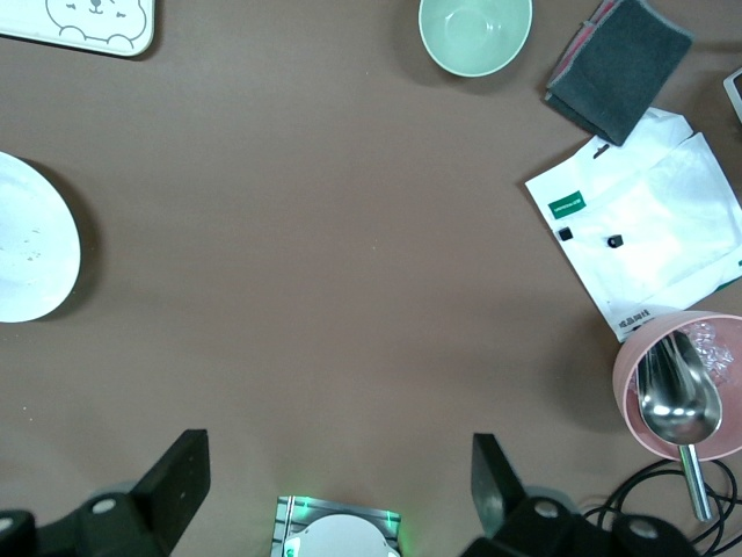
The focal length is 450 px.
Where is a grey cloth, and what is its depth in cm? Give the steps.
Pixel: (620, 64)
Edges: (572, 36), (655, 94)
Apparent size = sqrt((655 - 572)^2 + (94 - 36)^2) = 101 px
Physical size: about 12.0 cm
Distance from the camera = focal length * physical size / apparent size = 450 * 12.0 / 101 = 53.5 cm
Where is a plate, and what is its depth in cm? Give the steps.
Pixel: (29, 244)
Edges: (40, 173), (40, 317)
Apparent size = 317 - 173 = 144 px
Physical size: about 18.8 cm
Distance from the camera = focal length * physical size / apparent size = 450 * 18.8 / 144 = 58.8 cm
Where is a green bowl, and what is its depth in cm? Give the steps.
Pixel: (475, 33)
Edges: (421, 38), (526, 38)
Apparent size = 526 - 421 = 105 px
Physical size: about 11.5 cm
Distance from the camera = focal length * physical size / apparent size = 450 * 11.5 / 105 = 49.3 cm
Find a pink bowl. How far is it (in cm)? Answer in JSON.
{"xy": [632, 400], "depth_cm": 58.4}
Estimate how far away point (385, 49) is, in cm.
53.0
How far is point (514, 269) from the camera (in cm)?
59.9
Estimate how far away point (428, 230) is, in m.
0.586
